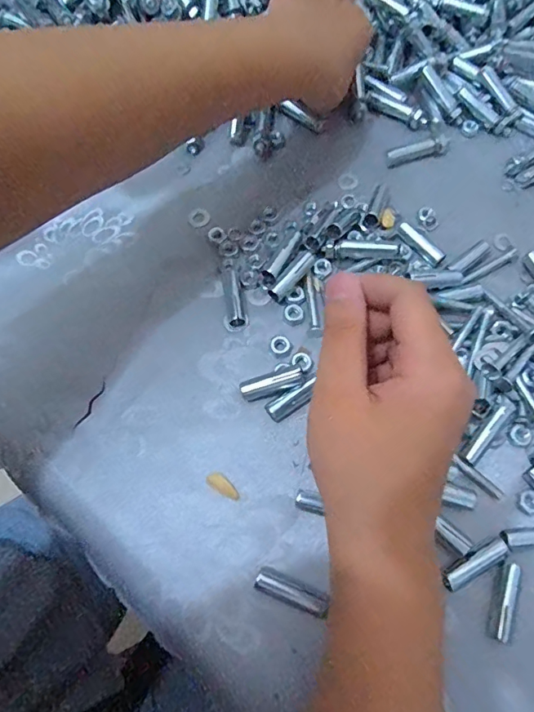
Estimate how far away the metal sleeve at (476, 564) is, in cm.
25.4
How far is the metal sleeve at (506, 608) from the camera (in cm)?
24.8
